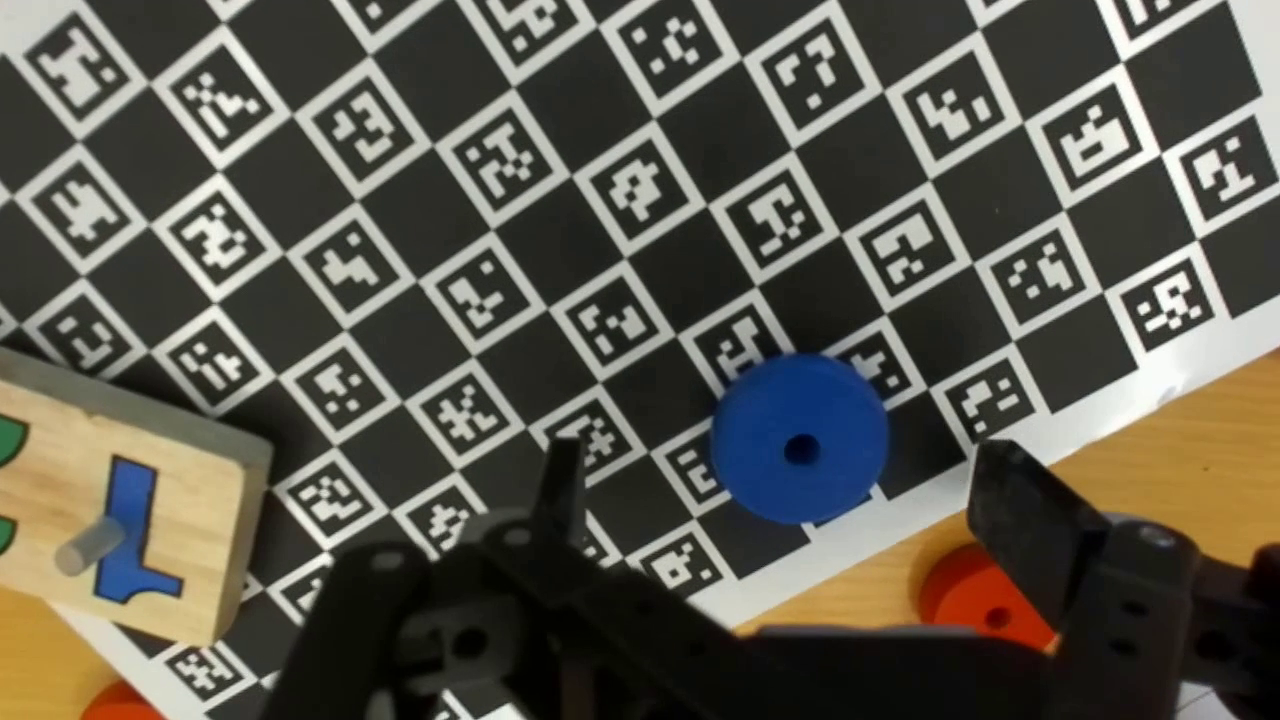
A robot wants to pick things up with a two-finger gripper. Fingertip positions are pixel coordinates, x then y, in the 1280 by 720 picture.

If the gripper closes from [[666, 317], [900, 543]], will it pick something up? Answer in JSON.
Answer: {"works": true}

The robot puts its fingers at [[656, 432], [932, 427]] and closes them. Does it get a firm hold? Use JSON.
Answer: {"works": true}

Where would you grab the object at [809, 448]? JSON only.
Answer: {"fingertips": [[670, 481], [926, 376]]}

